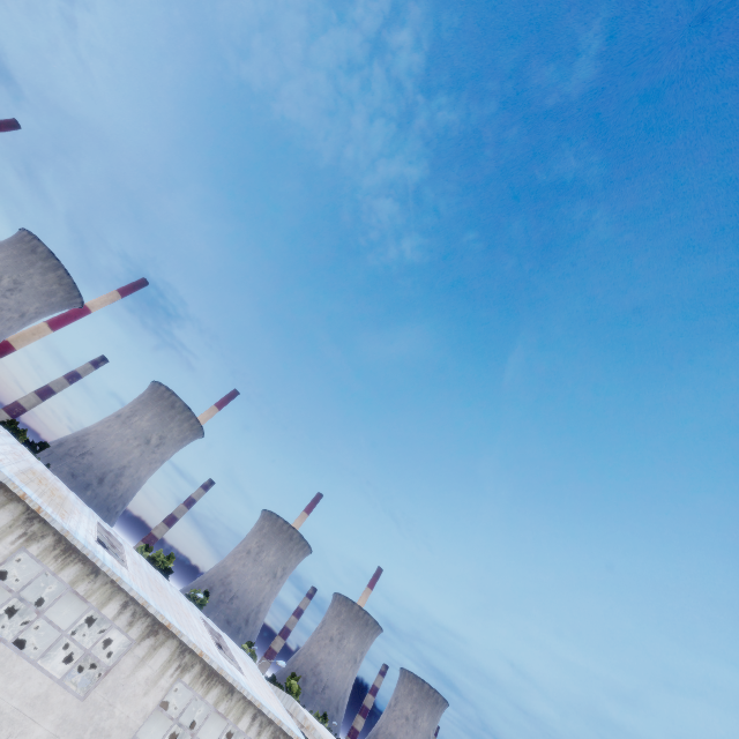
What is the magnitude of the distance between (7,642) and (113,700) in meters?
4.30

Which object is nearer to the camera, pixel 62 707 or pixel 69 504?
pixel 62 707

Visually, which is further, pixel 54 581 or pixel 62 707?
pixel 54 581

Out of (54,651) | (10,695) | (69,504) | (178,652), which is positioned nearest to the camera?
(10,695)

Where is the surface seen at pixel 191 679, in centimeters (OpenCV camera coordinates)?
(-740, 1285, 1532)

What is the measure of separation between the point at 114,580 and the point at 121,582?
0.27 meters

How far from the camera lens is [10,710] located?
39.5ft

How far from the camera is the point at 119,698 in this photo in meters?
13.8

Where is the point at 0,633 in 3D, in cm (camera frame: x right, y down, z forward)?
(-2284, 1633, 2288)

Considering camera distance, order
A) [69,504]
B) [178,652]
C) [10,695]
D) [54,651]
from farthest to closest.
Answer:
[54,651] > [69,504] > [178,652] > [10,695]

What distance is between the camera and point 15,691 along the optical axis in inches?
480

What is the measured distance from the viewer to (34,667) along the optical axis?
495 inches

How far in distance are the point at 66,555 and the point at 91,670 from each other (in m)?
19.4

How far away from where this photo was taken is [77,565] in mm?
13781

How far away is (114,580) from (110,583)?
453 mm

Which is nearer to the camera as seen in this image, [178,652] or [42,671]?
[42,671]

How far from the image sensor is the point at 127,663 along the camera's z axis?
14.1 metres

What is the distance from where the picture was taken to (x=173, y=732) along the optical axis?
2186cm

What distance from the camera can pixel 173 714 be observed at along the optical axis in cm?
2308

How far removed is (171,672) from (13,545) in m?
7.83

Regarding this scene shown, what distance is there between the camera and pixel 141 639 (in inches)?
573

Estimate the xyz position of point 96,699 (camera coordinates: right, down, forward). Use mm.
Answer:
(-9897, 11947, 13391)

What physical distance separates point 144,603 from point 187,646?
2.84 meters
